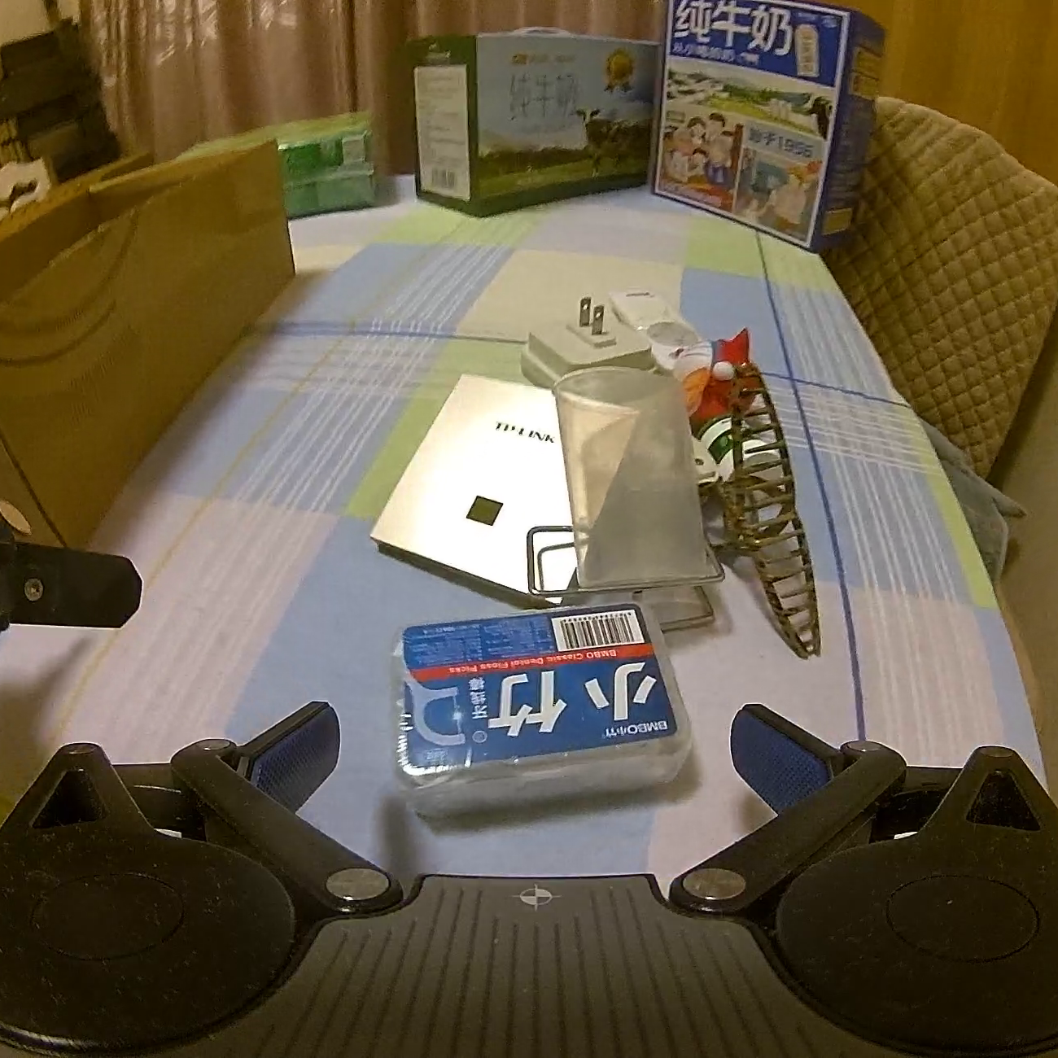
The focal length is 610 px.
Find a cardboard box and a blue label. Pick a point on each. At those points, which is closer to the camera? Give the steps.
Cardboard box: at (769, 89), depth ~ 44.1 cm
Blue label: at (529, 684), depth ~ 17.1 cm
Comparison: 17.1 < 44.1
Closer to the camera: blue label
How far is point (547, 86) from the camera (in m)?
0.481
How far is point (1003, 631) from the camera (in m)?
0.219
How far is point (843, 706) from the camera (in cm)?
19.9
